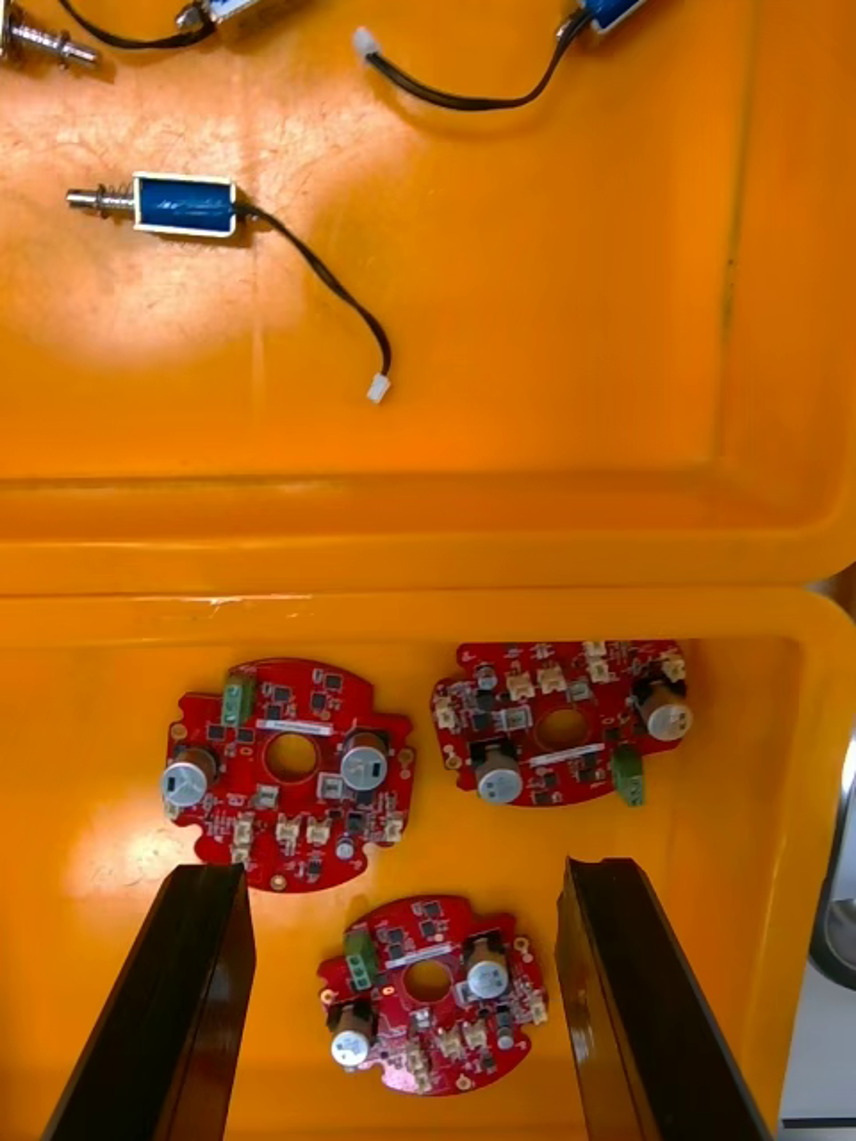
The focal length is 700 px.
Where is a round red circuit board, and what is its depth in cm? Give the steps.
Location: (312, 829)
Opposite edges: (168, 759), (410, 792)
Size in pixels = sqrt((410 - 168)^2 + (792 - 759)^2) = 244 px
Real size: about 8.8 cm
Distance from the camera = focal length * real size / size in pixels = 700 * 8.8 / 244 = 25.2 cm
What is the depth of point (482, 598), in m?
0.184
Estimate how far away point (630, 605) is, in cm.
18.4
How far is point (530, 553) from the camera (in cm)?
18.0
